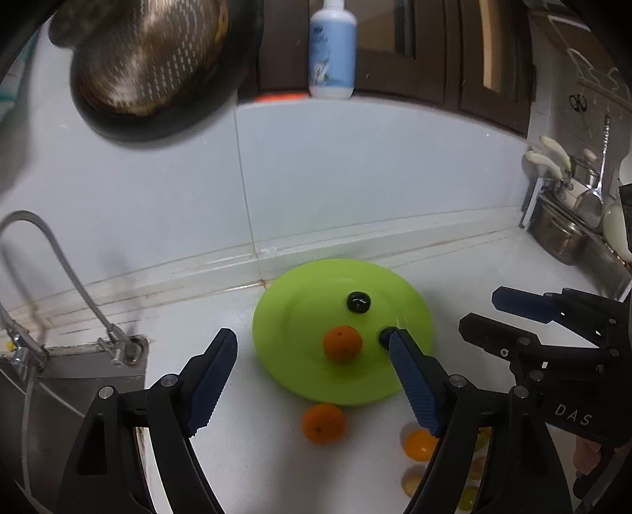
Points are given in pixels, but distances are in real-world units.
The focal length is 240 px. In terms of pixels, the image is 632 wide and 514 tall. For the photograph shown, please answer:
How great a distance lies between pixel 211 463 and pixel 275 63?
46.9 centimetres

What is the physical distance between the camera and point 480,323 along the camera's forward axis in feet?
0.378

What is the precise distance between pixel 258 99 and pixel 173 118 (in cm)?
10.9

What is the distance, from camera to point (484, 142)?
32.6cm

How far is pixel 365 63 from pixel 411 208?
9.95 inches

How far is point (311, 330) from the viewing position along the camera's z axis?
285 millimetres

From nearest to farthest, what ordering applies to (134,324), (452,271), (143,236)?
1. (143,236)
2. (134,324)
3. (452,271)

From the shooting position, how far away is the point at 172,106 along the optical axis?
16.4 cm

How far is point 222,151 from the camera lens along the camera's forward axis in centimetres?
23.9

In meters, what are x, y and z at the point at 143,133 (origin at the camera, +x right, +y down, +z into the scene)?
(-0.175, -0.140, 0.176)

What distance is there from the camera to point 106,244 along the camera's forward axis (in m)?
0.247

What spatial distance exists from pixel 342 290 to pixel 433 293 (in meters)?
0.142

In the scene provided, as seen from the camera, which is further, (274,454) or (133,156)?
(133,156)

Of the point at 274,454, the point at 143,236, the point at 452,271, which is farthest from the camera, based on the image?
the point at 452,271

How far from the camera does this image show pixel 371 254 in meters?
0.390

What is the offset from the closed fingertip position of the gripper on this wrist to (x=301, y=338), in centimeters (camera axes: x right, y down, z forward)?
(-1.3, 4.7, 14.5)

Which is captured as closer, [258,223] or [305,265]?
[258,223]

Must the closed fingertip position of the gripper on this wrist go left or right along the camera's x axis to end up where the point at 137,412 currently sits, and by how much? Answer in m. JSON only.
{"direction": "left", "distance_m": 0.060}

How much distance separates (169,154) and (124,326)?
0.263m

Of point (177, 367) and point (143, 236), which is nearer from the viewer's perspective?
point (177, 367)

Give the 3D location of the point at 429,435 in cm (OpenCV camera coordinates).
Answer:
(10.4, 14.9, 16.0)

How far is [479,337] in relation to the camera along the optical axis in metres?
0.111

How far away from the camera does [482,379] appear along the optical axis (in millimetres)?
218

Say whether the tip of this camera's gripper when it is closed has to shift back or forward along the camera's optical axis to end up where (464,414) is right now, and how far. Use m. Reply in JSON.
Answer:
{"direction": "back", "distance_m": 0.077}

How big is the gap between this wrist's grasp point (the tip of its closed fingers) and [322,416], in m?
0.103

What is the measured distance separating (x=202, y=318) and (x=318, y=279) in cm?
17.2

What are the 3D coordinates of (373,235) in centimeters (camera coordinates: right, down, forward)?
(9.5, -5.1, 37.4)
